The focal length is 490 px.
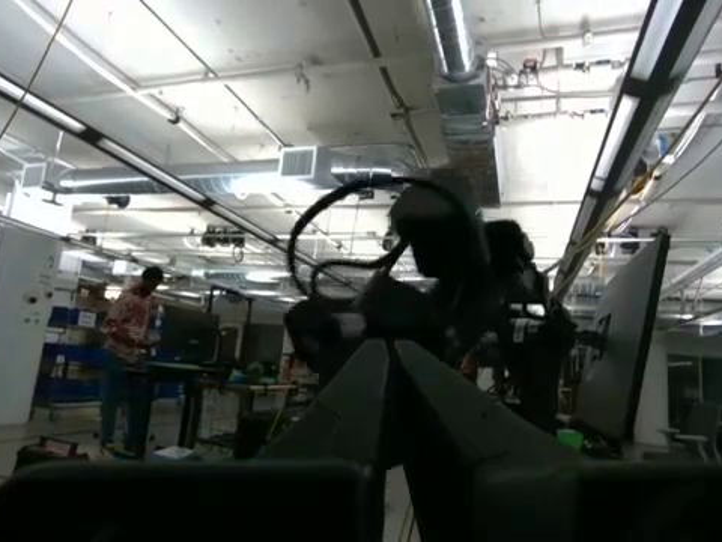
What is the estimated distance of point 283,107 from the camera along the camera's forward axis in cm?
361.7

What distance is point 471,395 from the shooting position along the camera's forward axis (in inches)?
3.01

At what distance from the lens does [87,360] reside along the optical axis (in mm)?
4830

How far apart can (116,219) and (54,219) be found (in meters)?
0.60

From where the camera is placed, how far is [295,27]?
2.88 metres

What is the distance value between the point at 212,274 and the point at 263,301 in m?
0.69

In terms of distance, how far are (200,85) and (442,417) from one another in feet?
12.52

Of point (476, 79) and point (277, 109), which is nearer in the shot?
point (476, 79)

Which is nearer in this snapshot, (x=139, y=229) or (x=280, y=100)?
(x=280, y=100)

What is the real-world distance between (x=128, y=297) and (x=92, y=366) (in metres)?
1.18

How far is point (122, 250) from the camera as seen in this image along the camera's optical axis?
212.30 inches

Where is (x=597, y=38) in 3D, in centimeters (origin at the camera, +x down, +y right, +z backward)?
(-123.8, 125.9, -262.0)

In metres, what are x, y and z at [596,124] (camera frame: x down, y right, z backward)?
(-0.970, 1.553, -3.256)

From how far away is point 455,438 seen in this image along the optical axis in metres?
0.07

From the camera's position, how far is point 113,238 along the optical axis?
5.37 metres

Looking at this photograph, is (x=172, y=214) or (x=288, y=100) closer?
(x=288, y=100)

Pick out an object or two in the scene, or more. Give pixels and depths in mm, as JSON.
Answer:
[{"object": "person", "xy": [133, 354], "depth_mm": 4092}]

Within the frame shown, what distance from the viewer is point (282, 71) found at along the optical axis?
3.24 metres
